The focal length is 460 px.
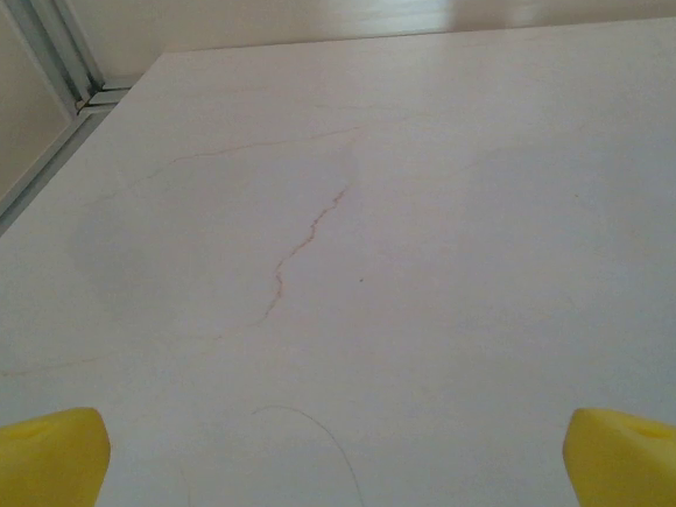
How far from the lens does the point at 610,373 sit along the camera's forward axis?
0.173 metres

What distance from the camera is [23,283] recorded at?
0.239 meters

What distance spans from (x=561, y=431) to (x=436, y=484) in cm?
4.8

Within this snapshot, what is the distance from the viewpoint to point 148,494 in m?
0.157

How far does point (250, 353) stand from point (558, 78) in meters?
0.295

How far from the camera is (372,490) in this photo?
152 mm

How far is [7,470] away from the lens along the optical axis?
0.066 metres

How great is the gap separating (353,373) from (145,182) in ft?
0.648

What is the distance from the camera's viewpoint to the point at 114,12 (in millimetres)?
427

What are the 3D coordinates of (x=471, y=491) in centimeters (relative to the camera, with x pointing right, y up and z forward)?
(4.4, -7.8, 14.9)

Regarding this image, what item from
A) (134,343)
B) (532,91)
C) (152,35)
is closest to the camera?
(134,343)

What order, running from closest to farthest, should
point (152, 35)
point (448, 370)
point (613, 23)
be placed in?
1. point (448, 370)
2. point (613, 23)
3. point (152, 35)

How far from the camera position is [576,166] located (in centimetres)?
26.2

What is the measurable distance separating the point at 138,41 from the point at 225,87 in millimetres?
140

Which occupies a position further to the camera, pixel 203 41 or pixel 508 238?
pixel 203 41

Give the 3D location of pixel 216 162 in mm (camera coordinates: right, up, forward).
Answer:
(-81, 60, 303)

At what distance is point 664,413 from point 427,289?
98 mm

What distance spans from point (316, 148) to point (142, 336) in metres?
0.161

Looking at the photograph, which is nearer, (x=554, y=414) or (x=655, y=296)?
(x=554, y=414)

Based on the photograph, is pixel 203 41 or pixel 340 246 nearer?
pixel 340 246

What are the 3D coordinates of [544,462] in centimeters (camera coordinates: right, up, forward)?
(7.0, -7.0, 15.3)

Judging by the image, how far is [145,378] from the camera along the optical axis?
19.1 centimetres

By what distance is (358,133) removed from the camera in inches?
12.22
